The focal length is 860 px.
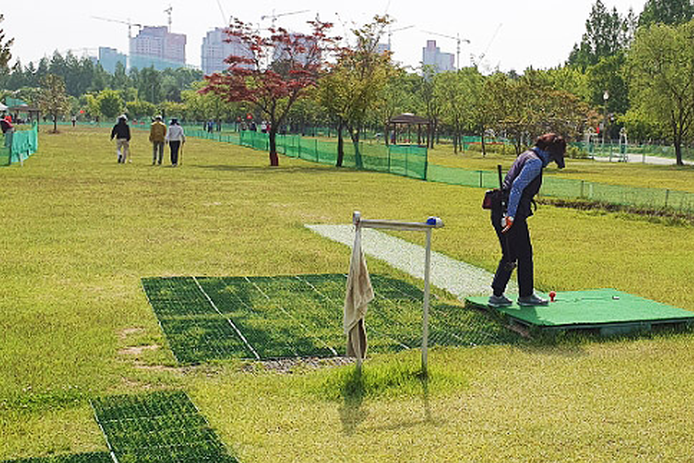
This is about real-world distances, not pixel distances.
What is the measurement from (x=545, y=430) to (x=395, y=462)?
1.12m

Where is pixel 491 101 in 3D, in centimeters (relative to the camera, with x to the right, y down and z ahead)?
(901, -815, 5380)

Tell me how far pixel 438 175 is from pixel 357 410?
2400 cm

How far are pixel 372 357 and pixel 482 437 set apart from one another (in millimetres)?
1942

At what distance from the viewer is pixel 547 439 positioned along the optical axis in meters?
5.28

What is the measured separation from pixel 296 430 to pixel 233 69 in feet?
105

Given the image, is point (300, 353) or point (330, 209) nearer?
point (300, 353)

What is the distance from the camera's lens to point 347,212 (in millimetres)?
17838

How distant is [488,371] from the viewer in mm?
6738

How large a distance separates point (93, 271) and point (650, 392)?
681 centimetres

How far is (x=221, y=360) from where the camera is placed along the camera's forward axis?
6863mm

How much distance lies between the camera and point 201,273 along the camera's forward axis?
1054 centimetres

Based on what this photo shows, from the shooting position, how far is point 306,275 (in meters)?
10.4

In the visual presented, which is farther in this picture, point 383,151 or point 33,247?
point 383,151

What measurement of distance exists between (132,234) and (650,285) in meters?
7.80

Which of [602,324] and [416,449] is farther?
[602,324]

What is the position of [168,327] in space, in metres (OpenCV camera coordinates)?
(-1.63, 0.88, 7.87)

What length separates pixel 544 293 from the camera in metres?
9.53

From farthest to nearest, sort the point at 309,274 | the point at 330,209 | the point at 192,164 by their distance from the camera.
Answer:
the point at 192,164, the point at 330,209, the point at 309,274

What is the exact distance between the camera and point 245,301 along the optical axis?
8.98 meters

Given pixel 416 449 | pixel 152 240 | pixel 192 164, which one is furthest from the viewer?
pixel 192 164

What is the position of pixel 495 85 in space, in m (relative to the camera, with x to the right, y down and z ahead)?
(9.19, -9.05, 53.28)

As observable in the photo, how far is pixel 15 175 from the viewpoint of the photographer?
80.5 ft
